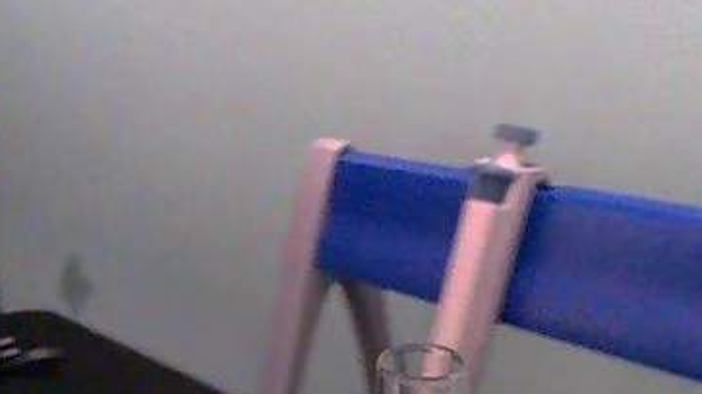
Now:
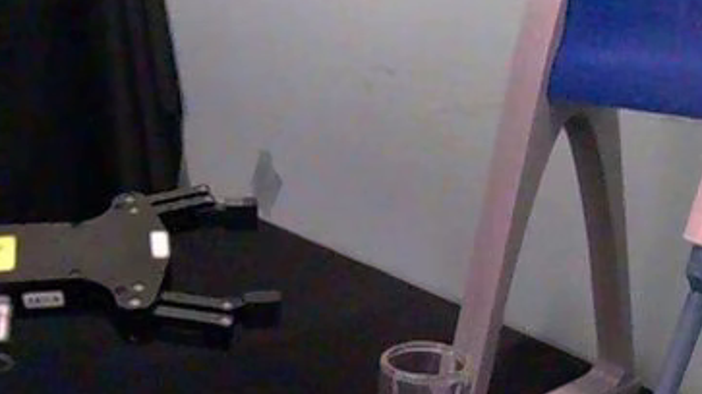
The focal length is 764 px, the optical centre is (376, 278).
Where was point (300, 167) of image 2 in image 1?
[110, 274]
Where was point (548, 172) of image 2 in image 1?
[335, 299]
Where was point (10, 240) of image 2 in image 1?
out of view
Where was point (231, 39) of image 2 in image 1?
[37, 147]
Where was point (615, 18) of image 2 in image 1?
[368, 210]
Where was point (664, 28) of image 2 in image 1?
[404, 224]
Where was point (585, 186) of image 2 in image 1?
[358, 329]
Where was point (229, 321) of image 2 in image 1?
out of view
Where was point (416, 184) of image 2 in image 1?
[221, 299]
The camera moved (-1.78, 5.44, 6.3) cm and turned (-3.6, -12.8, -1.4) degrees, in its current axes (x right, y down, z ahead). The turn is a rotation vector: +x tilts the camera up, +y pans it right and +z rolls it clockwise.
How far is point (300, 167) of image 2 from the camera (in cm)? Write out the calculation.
In image 1: (110, 274)
Lens distortion: small
With the camera's turn undone = (110, 274) rotated by (3.6, 12.8, 1.4) degrees = (291, 223)
Shift in y = 223 - 167 = 56 px
Pixels from centre = 223 - 278 = -55 px
Depth = (focal length · move down - pixels from centre · move ahead) / shift = (764 · 5.44 - (-55) · 6.3) / 56 = (4156.16 - (-346.5)) / 56 = 4502.66 / 56 = 80.4 cm
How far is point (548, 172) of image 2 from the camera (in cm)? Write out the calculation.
In image 1: (335, 299)
Lens distortion: small
With the camera's turn undone = (335, 299) rotated by (3.6, 12.8, 1.4) degrees = (507, 252)
Shift in y = 252 - 172 = 80 px
Pixels from centre = 252 - 278 = -26 px
Depth = (focal length · move down - pixels from centre · move ahead) / shift = (764 · 5.44 - (-26) · 6.3) / 80 = (4156.16 - (-163.8)) / 80 = 4319.96 / 80 = 54.0 cm
